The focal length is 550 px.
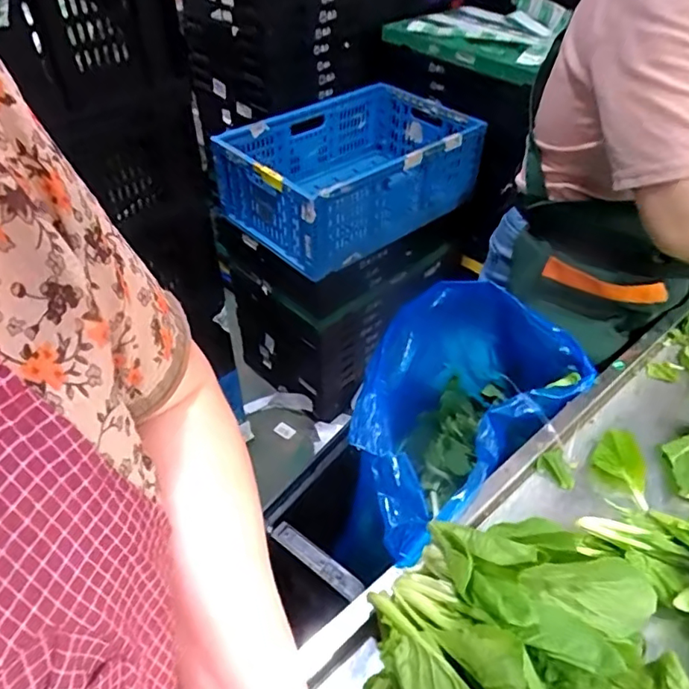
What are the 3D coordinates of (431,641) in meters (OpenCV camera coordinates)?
(0.069, 0.235, 0.438)

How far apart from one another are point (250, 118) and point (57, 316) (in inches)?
59.24

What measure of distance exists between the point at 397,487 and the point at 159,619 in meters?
0.346

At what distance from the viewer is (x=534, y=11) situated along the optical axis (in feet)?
5.348

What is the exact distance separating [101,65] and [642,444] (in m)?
0.910

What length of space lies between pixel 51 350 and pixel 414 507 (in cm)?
43.6

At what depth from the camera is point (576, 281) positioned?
76.4 centimetres

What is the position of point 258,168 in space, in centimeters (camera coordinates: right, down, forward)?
(-19.6, -40.2, 126.6)

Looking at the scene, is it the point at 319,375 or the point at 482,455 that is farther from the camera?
the point at 319,375

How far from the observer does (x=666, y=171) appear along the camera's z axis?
0.541 metres

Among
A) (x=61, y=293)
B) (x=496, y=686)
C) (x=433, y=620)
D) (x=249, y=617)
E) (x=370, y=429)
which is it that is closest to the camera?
(x=61, y=293)

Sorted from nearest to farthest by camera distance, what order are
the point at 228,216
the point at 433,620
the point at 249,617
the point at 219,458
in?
1. the point at 249,617
2. the point at 219,458
3. the point at 433,620
4. the point at 228,216

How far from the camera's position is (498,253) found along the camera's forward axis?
2.885 feet

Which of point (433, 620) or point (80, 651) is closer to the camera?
point (80, 651)

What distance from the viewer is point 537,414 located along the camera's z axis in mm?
681

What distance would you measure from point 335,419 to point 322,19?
1.099m

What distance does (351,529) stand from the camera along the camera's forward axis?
2.517ft

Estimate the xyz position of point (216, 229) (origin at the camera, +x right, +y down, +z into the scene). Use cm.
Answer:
(-36.1, -32.6, 156.7)

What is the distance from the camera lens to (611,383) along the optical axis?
2.297 ft

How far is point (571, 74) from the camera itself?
667 millimetres

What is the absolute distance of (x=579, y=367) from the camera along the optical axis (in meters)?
0.716

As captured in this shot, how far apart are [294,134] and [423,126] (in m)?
0.380

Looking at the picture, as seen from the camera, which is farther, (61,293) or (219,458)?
(219,458)
